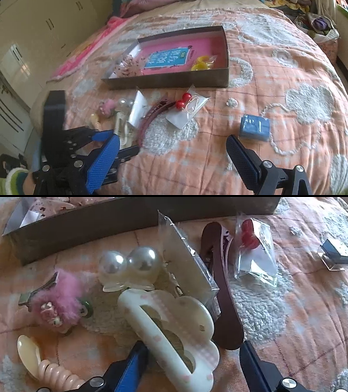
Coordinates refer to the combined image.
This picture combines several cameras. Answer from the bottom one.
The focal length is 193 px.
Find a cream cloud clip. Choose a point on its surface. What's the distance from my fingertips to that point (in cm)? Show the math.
Where the fingertips would meet: pixel (191, 348), depth ≈ 13.1 cm
Cream cloud clip: pixel (170, 330), depth ≈ 10.3 cm
Ahead = object depth - fingertip depth = 10.3 - 13.1 = -2.8 cm
Right of the fingertips ≈ -1.1 cm
Down from the fingertips ≈ -1.7 cm
Straight-line distance = sqrt(ahead^2 + right^2 + down^2) = sqrt((-2.8)^2 + (-1.1)^2 + (-1.7)^2) = 3.5 cm
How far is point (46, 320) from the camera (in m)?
0.092
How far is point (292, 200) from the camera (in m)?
0.248
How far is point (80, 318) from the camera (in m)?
0.117
